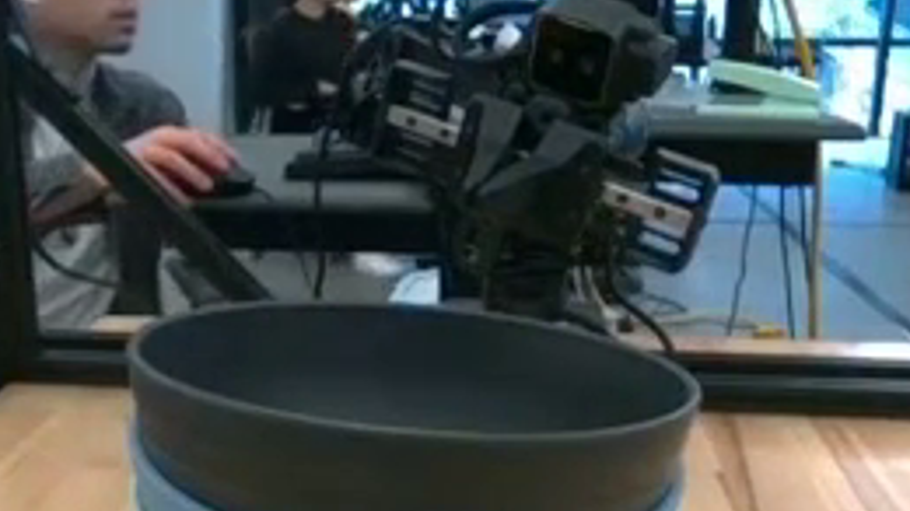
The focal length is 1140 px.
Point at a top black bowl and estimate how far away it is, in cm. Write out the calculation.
Pixel: (519, 446)
Opposite edges: (138, 427), (687, 427)
Apparent size = 687 - 138 = 549 px
Physical size: about 13.5 cm
Distance from the camera = focal length * physical size / apparent size = 1140 * 13.5 / 549 = 28.0 cm
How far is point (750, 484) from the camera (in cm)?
62.8
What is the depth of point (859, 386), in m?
0.747
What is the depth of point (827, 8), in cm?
521.7
